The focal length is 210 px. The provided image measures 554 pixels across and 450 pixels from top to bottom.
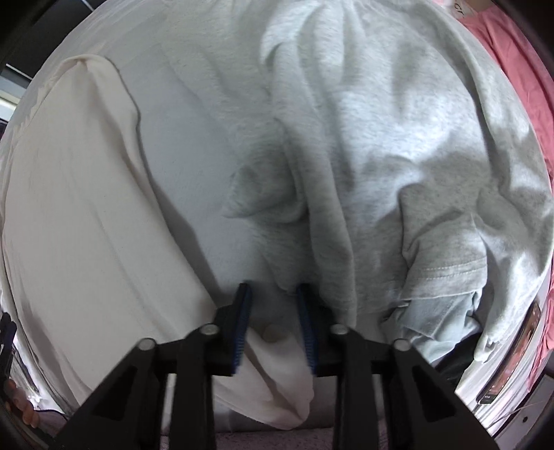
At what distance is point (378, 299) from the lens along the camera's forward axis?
0.408ft

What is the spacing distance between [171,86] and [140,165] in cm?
7.3

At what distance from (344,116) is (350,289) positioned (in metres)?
0.086

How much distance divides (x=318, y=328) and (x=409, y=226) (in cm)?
8.7

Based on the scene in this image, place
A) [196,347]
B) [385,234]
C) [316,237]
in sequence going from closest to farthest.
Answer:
[196,347]
[316,237]
[385,234]

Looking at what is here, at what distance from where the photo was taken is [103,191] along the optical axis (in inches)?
5.12

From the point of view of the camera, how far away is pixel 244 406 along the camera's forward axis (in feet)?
0.397

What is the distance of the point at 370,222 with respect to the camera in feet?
0.387

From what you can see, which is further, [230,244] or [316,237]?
[230,244]

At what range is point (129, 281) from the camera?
5.07 inches

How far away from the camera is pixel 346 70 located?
0.085m

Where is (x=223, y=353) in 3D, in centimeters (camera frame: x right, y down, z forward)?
(-1.9, 4.4, 6.9)

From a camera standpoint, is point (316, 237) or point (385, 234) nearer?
point (316, 237)

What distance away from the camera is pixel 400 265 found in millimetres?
121

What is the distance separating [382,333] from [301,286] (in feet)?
0.245

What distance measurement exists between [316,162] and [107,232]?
0.157m

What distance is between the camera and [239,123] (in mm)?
99

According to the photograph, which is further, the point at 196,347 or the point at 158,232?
the point at 158,232

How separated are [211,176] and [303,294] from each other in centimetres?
8.9

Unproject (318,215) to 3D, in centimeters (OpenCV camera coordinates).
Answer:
(1.9, -0.9, 9.3)

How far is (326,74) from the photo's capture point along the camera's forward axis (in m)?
0.086

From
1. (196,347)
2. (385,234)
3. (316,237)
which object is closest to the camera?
(196,347)

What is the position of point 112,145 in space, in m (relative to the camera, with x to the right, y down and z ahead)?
(-0.140, -0.077, 0.132)
